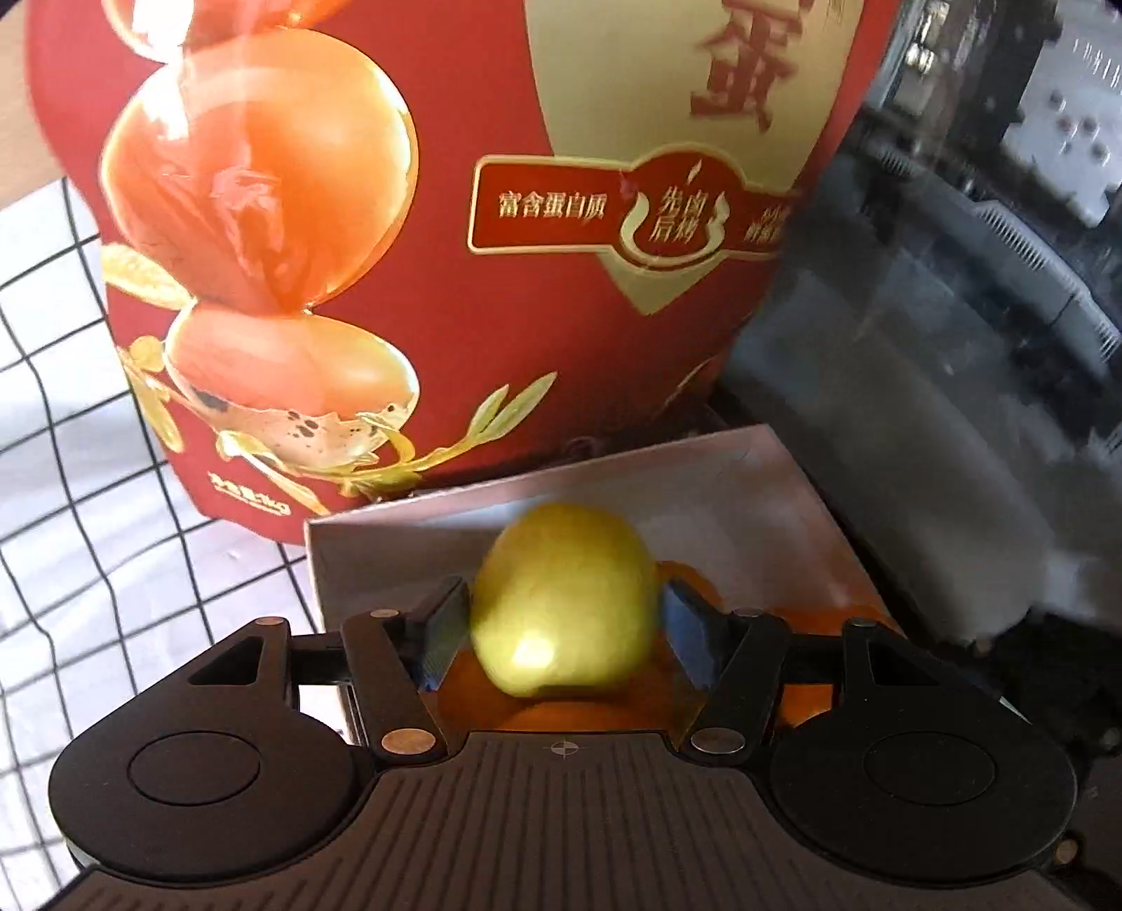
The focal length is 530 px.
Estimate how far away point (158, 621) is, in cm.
17.8
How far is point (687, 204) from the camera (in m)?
0.13
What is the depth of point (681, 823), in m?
0.05
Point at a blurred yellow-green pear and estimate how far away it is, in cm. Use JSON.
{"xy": [564, 606], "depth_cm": 12.1}
